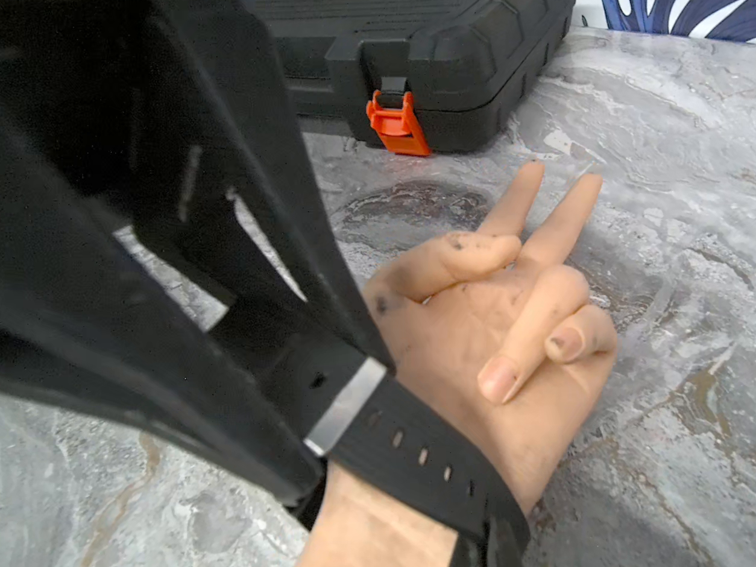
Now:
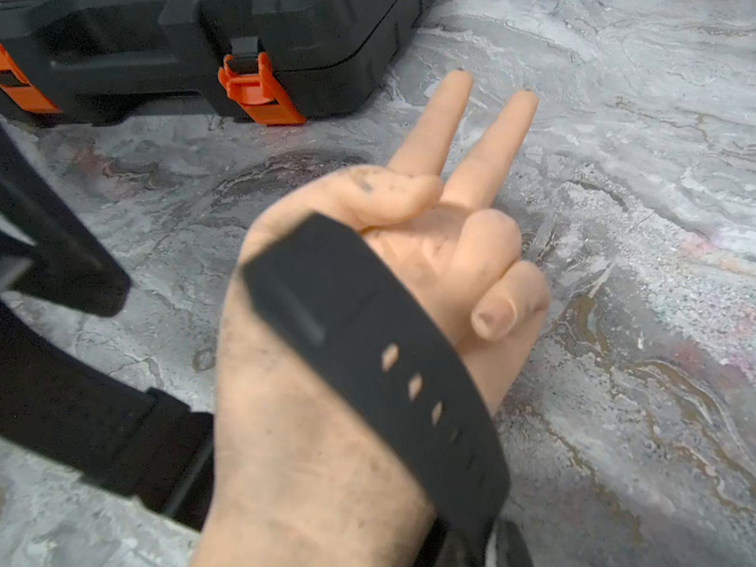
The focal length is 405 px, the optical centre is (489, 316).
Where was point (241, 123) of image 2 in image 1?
[373, 148]
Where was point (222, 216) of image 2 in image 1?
[352, 232]
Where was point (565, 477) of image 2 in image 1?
[679, 559]
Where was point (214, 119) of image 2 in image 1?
[349, 141]
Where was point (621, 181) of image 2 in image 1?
[747, 257]
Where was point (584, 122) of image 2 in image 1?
[707, 190]
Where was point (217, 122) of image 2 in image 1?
[351, 144]
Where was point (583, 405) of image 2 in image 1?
[701, 487]
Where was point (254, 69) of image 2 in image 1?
[397, 105]
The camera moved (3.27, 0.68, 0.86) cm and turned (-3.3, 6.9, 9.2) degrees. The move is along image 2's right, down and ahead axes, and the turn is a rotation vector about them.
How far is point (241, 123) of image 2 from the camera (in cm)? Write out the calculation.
In image 1: (373, 148)
Lens distortion: small, but non-square pixels can throw off triangulation
Depth: about 31.8 cm
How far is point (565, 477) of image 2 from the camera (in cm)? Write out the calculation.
In image 1: (679, 559)
Lens distortion: small, but non-square pixels can throw off triangulation
Depth: about 14.4 cm
